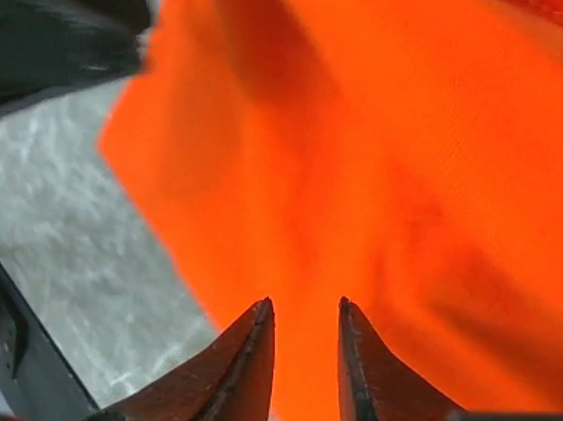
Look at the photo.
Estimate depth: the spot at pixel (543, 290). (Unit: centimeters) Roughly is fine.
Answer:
Roughly 12 cm
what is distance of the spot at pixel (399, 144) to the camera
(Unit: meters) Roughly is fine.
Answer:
Roughly 0.14 m
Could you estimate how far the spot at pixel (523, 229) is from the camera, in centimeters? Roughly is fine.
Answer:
Roughly 12 cm
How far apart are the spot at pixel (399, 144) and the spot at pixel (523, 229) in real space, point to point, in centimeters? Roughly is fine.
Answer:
Roughly 3 cm
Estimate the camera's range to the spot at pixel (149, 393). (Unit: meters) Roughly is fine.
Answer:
Roughly 0.09 m
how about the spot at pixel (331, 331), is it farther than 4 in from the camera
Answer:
Yes
